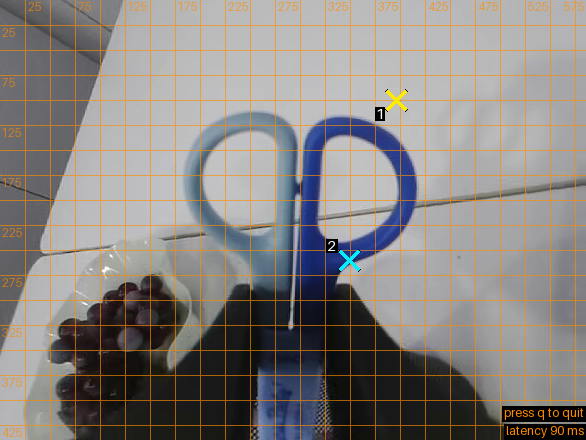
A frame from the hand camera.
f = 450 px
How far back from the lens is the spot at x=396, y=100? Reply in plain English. Looking through the camera, the spot at x=396, y=100 is about 34.8 cm away.
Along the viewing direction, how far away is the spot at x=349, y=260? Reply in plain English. Along the camera's viewing axis, the spot at x=349, y=260 is 10.7 cm out.
